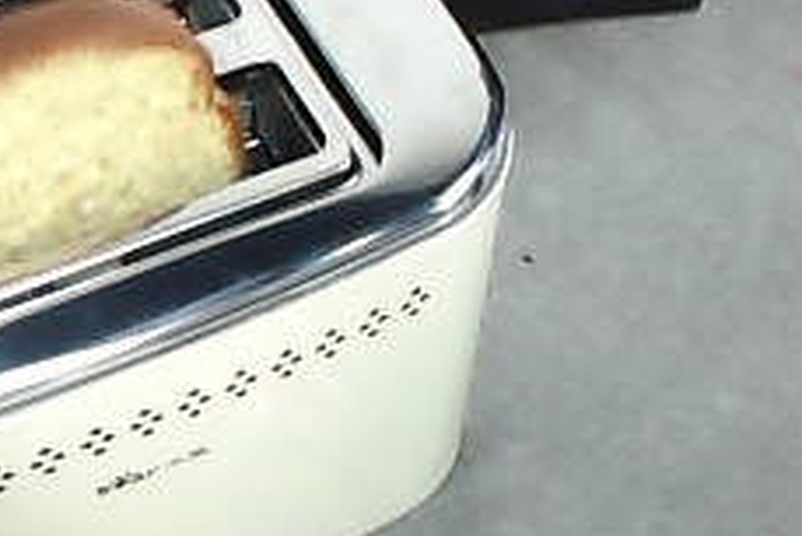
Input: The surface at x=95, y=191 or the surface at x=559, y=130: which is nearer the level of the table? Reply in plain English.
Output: It's the surface at x=559, y=130.
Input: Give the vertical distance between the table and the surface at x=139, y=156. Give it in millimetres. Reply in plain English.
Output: Its height is 195 mm.
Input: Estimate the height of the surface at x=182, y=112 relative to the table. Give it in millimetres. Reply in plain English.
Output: Its height is 200 mm.
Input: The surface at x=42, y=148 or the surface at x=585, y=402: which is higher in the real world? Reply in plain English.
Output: The surface at x=42, y=148 is higher.
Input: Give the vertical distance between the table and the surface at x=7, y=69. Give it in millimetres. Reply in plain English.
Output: Its height is 217 mm.
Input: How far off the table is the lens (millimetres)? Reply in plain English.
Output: It's 491 mm up.
